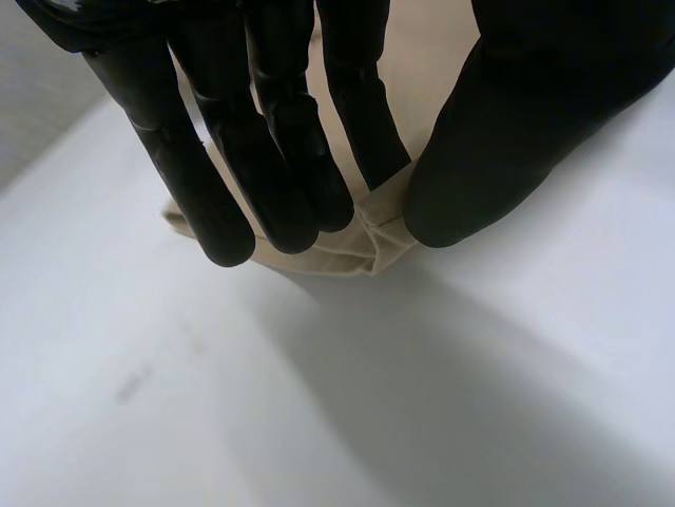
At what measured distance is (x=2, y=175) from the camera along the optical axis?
2.043 ft

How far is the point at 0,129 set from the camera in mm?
598
